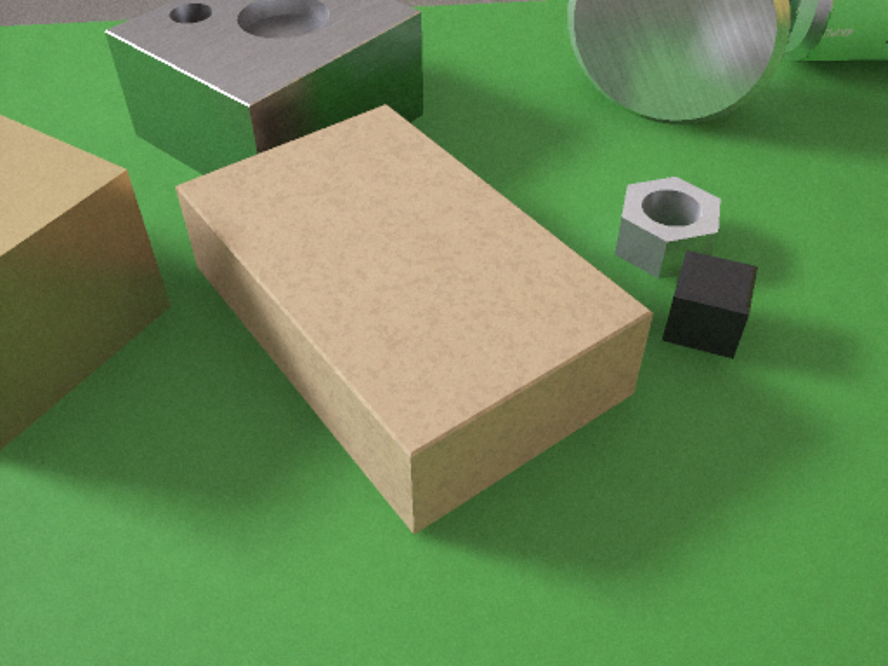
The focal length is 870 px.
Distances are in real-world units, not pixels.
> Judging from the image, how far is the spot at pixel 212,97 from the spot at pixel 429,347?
About 137 mm.
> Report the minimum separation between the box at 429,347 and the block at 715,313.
About 22 mm.
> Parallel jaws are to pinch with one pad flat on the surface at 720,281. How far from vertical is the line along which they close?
About 0°.
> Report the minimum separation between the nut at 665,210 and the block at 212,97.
About 103 mm.
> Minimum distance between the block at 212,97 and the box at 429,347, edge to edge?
About 12 mm.
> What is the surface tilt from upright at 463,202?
About 90°.
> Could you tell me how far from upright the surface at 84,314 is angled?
About 0°.
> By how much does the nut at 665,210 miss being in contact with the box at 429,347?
About 41 mm.
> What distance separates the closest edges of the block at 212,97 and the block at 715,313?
About 138 mm.
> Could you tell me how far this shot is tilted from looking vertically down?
About 44°.
